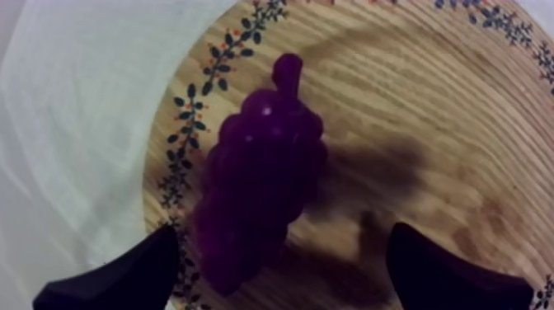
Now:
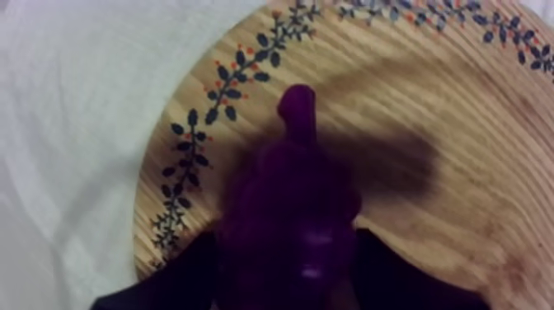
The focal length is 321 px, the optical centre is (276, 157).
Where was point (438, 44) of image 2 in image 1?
[394, 13]
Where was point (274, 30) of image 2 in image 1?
[255, 14]
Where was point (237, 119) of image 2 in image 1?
[228, 88]
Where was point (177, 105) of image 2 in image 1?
[178, 82]
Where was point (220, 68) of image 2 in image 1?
[212, 48]
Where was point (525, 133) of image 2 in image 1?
[484, 84]
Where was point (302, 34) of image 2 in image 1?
[277, 15]
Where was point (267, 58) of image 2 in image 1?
[250, 38]
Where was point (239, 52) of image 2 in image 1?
[227, 34]
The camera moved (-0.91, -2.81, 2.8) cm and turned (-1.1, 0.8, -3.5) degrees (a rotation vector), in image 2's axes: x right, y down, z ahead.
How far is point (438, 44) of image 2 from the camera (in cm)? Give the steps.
Match in image 1: (394, 13)
Lens distortion: too large to triangulate
Estimated depth: about 14.4 cm
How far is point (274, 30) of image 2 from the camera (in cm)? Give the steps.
Match in image 1: (255, 14)
Lens distortion: too large to triangulate
Estimated depth: about 15.7 cm
